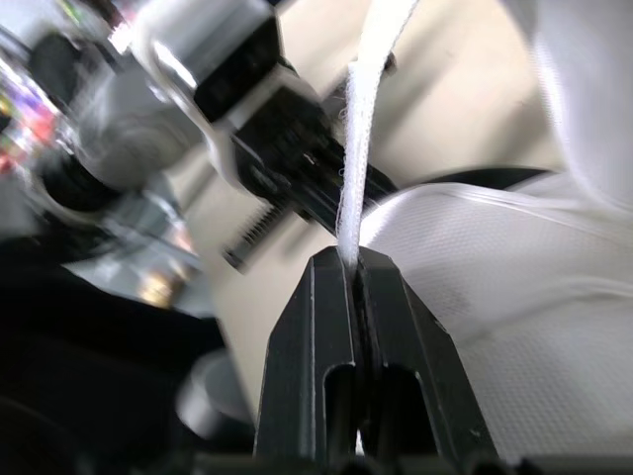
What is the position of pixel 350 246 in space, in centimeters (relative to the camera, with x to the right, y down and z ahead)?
(0.7, 0.2, 8.2)

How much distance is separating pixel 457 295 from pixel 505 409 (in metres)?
0.031

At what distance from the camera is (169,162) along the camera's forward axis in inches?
9.78

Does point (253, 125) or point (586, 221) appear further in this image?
point (253, 125)

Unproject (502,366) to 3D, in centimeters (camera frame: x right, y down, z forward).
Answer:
(4.1, 2.9, 8.6)

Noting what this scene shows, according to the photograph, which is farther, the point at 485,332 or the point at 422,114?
the point at 422,114

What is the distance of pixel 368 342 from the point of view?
2.59 inches

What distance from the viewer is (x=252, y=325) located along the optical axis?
8.77 inches

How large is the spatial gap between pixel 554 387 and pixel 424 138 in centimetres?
14.4

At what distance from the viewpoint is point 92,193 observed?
0.256 meters

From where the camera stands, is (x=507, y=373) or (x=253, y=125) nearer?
(x=507, y=373)

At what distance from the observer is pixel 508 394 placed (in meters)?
0.081

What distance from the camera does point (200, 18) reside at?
0.421 feet

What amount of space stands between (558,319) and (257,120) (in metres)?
0.133

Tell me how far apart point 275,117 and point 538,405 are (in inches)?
5.49

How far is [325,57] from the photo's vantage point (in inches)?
11.30

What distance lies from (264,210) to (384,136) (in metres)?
0.080

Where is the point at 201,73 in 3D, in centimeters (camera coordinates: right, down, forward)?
(-4.1, -5.7, 13.3)

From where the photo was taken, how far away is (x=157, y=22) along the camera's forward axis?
12.9cm

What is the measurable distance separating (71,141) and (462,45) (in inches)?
9.21

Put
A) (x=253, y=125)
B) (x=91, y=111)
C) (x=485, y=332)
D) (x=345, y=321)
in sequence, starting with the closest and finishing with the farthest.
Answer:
(x=345, y=321), (x=485, y=332), (x=253, y=125), (x=91, y=111)

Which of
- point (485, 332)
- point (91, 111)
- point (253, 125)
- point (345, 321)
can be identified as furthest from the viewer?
point (91, 111)

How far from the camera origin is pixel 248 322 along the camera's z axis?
0.225 meters
